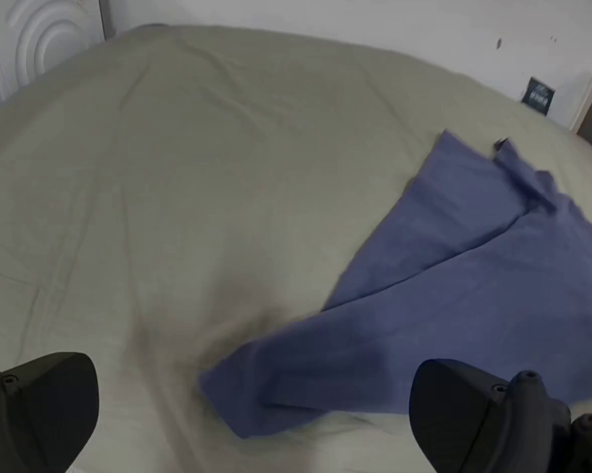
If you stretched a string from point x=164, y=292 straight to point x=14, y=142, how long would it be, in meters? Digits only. 0.400
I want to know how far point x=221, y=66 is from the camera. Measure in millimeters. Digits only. 484
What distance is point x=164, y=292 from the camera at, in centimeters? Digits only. 19.9
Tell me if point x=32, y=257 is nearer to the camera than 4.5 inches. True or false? false
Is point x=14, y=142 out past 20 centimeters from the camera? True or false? true
